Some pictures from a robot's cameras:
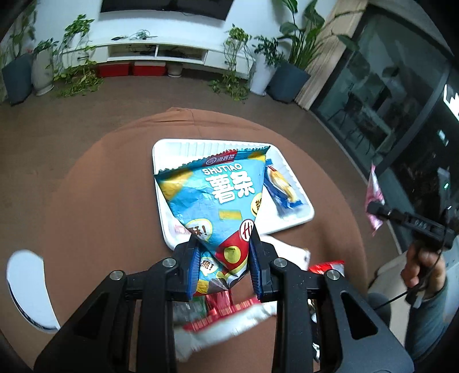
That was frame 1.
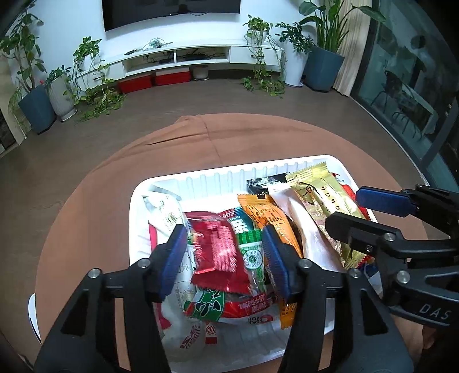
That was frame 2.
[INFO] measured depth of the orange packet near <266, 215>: 13.9 cm.
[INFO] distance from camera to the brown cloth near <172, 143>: 25.9 cm.
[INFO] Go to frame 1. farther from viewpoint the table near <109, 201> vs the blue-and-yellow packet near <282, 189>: The blue-and-yellow packet.
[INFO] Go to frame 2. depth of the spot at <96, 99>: 124.1 cm.
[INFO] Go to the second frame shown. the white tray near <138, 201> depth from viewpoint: 16.2 cm.
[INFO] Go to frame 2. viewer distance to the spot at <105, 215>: 18.5 cm.
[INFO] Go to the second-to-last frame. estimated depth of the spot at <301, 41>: 149.6 cm.
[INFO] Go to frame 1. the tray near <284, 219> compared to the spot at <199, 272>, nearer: The spot at <199, 272>.
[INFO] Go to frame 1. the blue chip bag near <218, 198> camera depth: 9.9 cm.
